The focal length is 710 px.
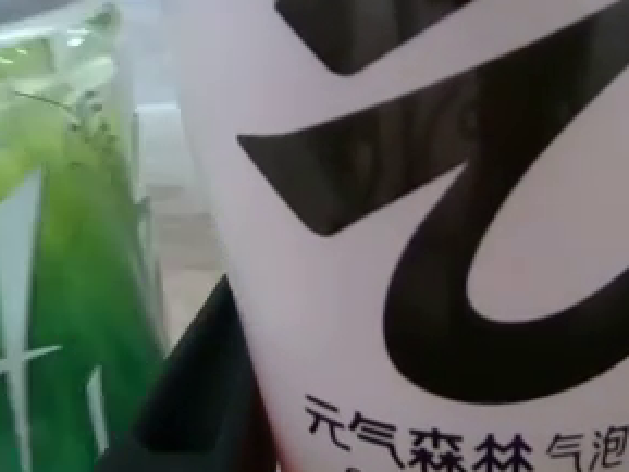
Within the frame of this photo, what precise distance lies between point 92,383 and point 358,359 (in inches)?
3.21

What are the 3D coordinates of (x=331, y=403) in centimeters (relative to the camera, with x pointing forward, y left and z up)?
(7.4, -0.2, -1.8)

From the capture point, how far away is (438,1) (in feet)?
0.165

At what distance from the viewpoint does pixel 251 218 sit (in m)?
0.068

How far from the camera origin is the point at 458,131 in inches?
2.16

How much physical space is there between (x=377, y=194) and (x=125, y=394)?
99 millimetres

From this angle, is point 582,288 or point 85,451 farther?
point 85,451

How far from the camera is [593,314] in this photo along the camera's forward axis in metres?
0.061

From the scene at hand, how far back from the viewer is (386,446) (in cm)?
7.3

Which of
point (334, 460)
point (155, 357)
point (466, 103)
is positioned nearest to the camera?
point (466, 103)

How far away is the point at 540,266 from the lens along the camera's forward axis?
59mm

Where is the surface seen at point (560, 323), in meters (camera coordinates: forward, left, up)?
(0.062, -0.022, -0.008)

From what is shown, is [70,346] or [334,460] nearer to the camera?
[334,460]

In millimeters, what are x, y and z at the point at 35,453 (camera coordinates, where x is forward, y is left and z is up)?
(135, 49, -39)

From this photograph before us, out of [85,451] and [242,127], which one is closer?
[242,127]

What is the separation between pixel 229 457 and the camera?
0.261ft

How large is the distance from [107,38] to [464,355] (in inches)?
3.40

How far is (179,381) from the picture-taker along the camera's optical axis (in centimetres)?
9.1

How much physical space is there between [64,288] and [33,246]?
10 millimetres

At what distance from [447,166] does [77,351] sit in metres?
0.096

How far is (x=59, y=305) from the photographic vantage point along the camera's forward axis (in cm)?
12.7

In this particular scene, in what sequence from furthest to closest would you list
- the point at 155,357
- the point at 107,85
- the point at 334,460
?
the point at 155,357
the point at 107,85
the point at 334,460

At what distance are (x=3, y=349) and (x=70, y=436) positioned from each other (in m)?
0.023
